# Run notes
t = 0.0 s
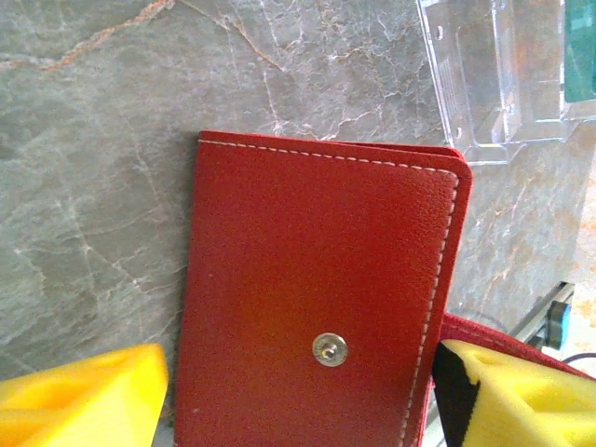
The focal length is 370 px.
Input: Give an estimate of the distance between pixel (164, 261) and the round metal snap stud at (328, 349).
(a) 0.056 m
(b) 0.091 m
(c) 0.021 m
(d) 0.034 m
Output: a
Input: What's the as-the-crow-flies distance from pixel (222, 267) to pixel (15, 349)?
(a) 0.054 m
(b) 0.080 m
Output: a
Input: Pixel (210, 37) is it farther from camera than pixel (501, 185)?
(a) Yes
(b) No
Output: b
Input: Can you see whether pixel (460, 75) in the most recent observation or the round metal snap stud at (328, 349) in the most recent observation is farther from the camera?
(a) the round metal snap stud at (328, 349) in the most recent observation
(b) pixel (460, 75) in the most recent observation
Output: b
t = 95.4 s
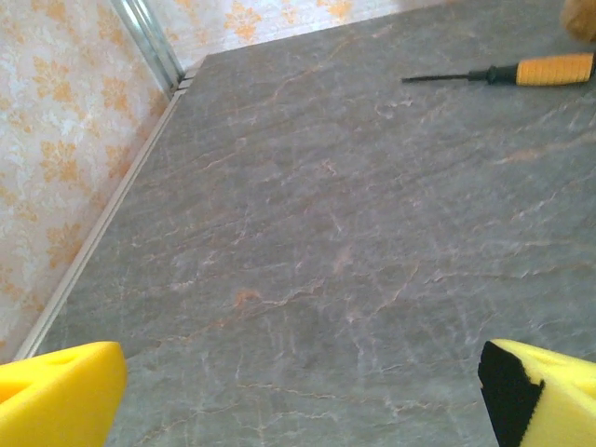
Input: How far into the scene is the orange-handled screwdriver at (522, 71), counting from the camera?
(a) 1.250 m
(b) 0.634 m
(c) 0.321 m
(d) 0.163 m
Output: c
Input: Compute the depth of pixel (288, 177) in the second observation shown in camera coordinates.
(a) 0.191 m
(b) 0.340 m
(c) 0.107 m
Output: b
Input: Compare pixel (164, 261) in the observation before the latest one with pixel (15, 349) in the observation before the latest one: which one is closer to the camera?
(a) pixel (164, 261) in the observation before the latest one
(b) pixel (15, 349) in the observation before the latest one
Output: b
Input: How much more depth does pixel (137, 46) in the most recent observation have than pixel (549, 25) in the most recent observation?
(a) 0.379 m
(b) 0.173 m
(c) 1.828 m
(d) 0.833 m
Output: b
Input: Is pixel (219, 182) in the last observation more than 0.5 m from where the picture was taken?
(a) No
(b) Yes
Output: a
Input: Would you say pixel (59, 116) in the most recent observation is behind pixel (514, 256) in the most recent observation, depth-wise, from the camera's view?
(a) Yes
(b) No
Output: a
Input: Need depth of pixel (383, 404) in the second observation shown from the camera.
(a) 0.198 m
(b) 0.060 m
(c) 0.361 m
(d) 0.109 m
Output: a
